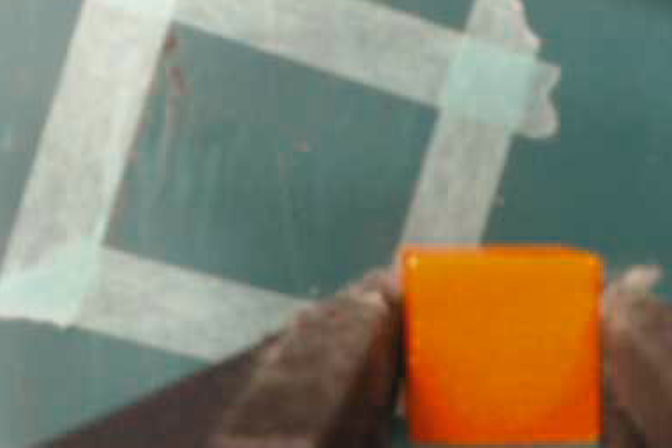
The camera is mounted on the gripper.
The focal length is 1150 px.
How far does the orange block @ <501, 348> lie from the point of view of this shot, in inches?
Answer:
5.7in
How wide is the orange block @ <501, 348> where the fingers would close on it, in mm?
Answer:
25mm
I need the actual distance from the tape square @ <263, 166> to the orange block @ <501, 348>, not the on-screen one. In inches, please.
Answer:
1.8in
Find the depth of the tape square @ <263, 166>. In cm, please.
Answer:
16.3cm
